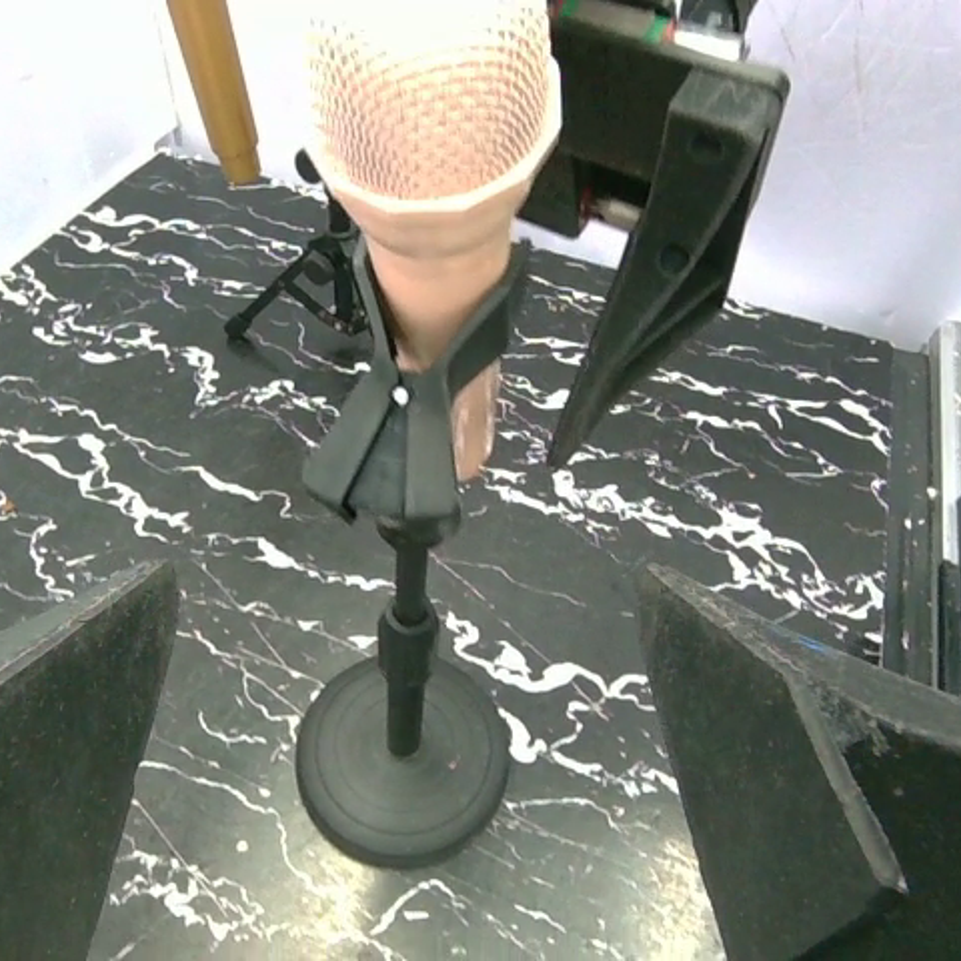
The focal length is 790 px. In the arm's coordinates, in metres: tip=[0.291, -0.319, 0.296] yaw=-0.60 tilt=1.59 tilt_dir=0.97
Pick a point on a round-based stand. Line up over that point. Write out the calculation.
Round-based stand: at (393, 811)
Going straight down, the gripper lands at: (390, 922)
Error right in the image ≈ 0.000 m
Error up in the image ≈ 0.045 m
Image right, in the arm's axes = (cos(yaw), sin(yaw)) = (cos(-0.60), sin(-0.60)) = (0.825, -0.565)
Image up, in the arm's axes = (-sin(yaw), cos(yaw)) = (0.565, 0.825)
Move = error right × image right + error up × image up = 0.000 × (0.825, -0.565) + 0.045 × (0.565, 0.825) = (0.025, 0.037) m
New position = tip + move = (0.291, -0.319) + (0.025, 0.037) = (0.316, -0.282) m
Distance to move = √(0.025² + 0.037²) = 0.045 m
Lined up already (within 0.02 m)? 0.045 ≥ 0.02, so no
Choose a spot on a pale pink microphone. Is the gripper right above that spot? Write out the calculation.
Pale pink microphone: at (433, 95)
Going straight down, the gripper lands at: (390, 922)
Error right in the image ≈ 0.002 m
Error up in the image ≈ 0.051 m
Image right, in the arm's axes = (cos(yaw), sin(yaw)) = (cos(-0.60), sin(-0.60)) = (0.825, -0.565)
Image up, in the arm's axes = (-sin(yaw), cos(yaw)) = (0.565, 0.825)
Move = error right × image right + error up × image up = 0.002 × (0.825, -0.565) + 0.051 × (0.565, 0.825) = (0.030, 0.041) m
New position = tip + move = (0.291, -0.319) + (0.030, 0.041) = (0.321, -0.278) m
Distance to move = √(0.030² + 0.041²) = 0.051 m
Lined up (within 0.02 m)? 0.051 ≥ 0.02, so no
